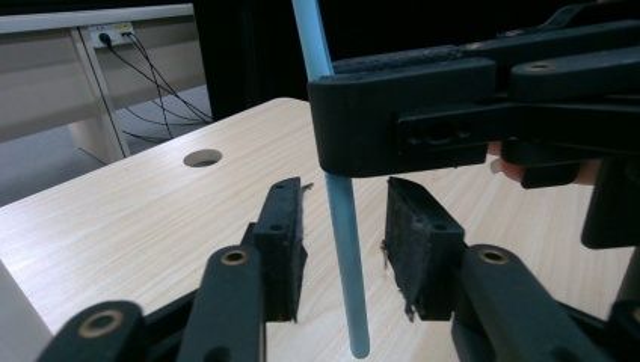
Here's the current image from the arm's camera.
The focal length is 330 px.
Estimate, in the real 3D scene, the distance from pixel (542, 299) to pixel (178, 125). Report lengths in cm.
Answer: around 211.3 centimeters
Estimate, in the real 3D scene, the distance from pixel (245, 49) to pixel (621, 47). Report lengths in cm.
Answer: around 140.6 centimeters
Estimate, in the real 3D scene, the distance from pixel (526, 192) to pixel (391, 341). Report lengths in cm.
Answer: around 25.2 centimeters
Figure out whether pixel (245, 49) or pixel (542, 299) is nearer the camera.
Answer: pixel (542, 299)
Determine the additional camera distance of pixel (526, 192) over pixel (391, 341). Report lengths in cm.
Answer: around 14.6 centimeters
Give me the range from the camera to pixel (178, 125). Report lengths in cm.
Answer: around 195.0 centimeters
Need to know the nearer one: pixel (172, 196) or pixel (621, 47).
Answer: pixel (621, 47)
